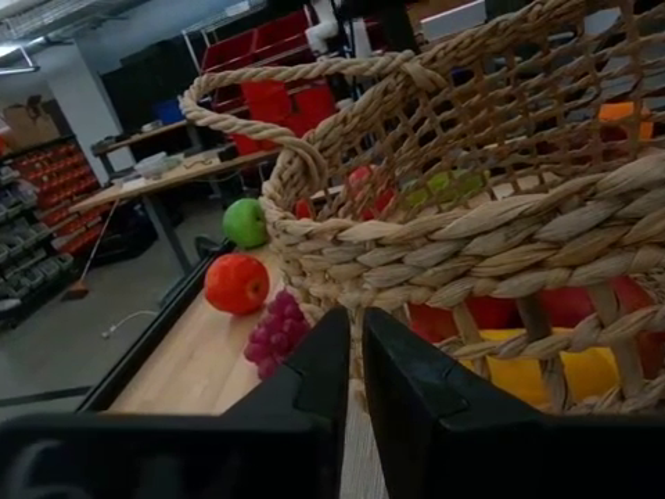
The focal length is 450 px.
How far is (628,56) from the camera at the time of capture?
0.965 feet

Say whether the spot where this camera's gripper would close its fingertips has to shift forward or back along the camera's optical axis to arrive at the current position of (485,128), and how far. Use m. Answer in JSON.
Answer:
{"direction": "forward", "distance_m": 0.241}

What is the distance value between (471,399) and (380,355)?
25 mm

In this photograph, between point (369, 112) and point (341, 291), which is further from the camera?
point (369, 112)

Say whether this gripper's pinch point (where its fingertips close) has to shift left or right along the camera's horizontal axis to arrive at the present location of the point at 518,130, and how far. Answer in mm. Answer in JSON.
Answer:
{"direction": "right", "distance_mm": 136}

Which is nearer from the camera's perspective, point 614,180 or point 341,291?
point 614,180

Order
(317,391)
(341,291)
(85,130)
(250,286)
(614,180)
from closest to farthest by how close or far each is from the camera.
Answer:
(317,391)
(614,180)
(341,291)
(250,286)
(85,130)

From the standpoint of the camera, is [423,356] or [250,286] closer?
[423,356]

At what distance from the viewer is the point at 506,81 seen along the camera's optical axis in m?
0.34

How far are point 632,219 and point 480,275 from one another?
3.9 cm

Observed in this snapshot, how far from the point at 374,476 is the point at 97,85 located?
546.9 cm

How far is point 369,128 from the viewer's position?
32.1 cm

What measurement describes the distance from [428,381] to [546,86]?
327 mm

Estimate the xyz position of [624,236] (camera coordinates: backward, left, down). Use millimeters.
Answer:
(-112, -73, -3)

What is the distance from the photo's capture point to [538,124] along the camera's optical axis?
347 mm

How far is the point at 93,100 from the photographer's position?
15.541 ft

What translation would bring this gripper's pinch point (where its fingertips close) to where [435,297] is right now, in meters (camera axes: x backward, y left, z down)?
(-0.028, -0.024, -0.005)

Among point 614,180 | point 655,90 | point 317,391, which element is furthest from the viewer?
point 655,90

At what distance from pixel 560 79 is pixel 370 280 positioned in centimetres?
26.7

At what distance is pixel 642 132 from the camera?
0.31 metres

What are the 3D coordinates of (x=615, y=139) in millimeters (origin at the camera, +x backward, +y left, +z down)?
(-327, -205, -80)

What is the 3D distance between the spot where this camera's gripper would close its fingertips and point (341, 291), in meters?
0.06

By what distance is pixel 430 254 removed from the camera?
0.436 ft

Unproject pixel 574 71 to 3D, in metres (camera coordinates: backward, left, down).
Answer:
(-0.320, -0.171, -0.126)

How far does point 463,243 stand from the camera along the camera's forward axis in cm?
12.7

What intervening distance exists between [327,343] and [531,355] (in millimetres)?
80

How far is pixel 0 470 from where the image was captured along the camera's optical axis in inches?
1.29
